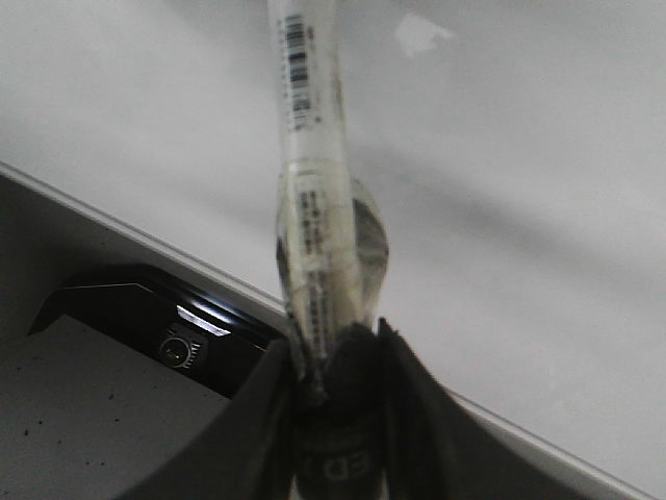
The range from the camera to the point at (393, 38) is 13.8 centimeters.
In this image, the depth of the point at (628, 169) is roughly 13.9 centimeters.
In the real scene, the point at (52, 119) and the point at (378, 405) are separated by 24.2 centimeters, point to point.
